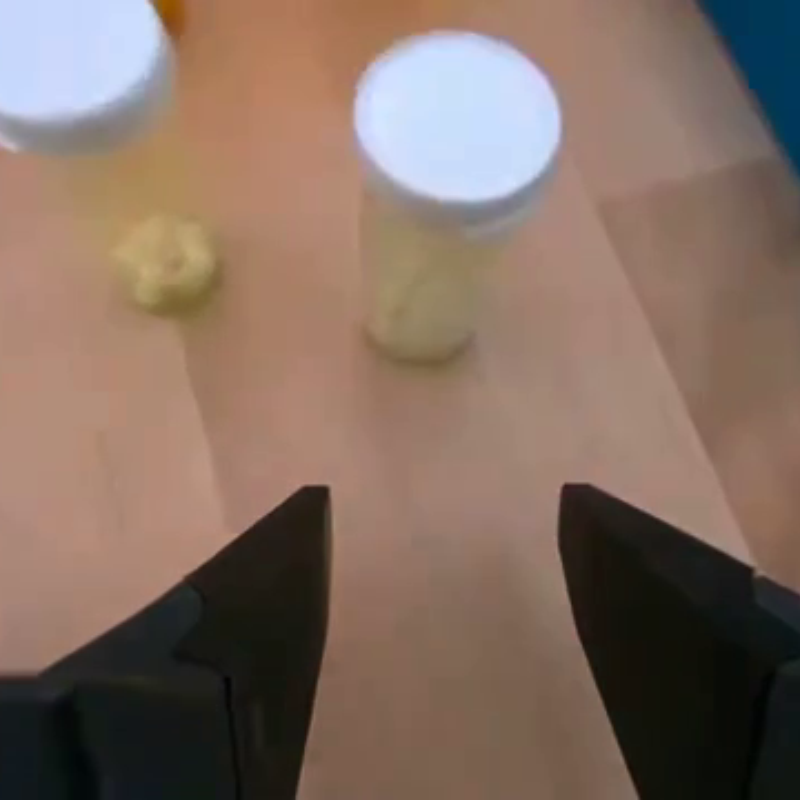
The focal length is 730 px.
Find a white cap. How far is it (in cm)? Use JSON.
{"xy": [61, 63], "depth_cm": 8.8}
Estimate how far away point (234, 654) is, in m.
0.060
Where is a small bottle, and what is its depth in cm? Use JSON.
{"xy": [454, 101], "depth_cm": 9.2}
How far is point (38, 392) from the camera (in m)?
0.141
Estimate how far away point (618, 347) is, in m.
0.149
